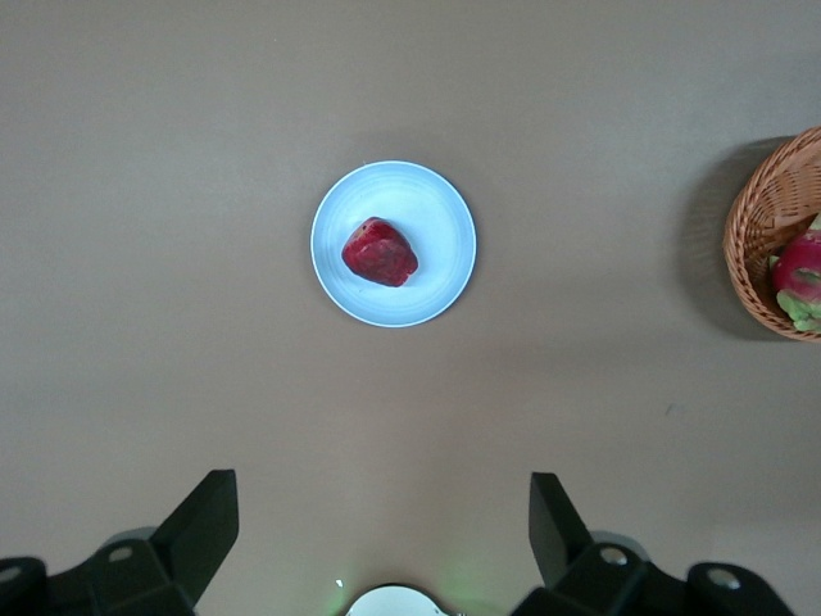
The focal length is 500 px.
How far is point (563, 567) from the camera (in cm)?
11.6
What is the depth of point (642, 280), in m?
0.623
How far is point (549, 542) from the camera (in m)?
0.127
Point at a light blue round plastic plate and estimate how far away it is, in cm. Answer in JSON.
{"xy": [403, 193], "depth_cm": 60.0}
